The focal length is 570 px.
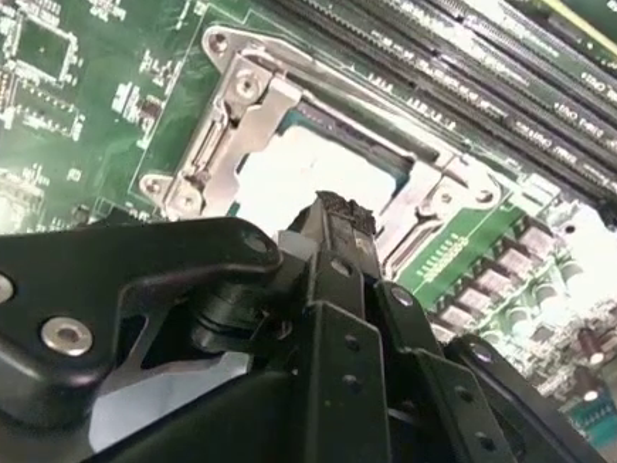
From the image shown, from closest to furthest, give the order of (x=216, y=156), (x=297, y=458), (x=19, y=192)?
1. (x=297, y=458)
2. (x=216, y=156)
3. (x=19, y=192)

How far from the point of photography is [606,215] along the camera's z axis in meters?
0.172

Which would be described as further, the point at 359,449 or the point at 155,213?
the point at 155,213

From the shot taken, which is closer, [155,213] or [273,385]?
[273,385]

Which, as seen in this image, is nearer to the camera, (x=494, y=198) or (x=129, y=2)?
(x=129, y=2)

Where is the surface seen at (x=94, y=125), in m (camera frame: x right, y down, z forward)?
(-0.069, -0.034, 0.180)

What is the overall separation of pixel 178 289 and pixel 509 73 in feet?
0.371

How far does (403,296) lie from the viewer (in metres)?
0.126

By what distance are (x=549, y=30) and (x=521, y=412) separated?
100 millimetres

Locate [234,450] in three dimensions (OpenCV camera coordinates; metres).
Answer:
(-0.009, 0.028, 0.069)

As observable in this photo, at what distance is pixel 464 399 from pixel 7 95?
16.4 centimetres

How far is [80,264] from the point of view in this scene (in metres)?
0.081

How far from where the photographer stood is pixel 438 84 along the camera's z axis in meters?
0.161

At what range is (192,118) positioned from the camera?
0.577 feet

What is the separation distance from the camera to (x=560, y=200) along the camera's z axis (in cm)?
18.1

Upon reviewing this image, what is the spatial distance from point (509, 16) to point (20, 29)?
0.137 metres

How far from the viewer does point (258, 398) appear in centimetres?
8.0

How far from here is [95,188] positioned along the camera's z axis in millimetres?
194

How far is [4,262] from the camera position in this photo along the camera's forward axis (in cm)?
7.4

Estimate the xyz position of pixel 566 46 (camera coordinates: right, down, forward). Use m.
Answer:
(0.068, -0.049, 0.152)

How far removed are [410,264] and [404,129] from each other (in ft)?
0.174

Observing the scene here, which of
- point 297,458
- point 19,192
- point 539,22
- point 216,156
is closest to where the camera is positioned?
point 297,458

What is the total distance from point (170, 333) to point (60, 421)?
0.120 ft
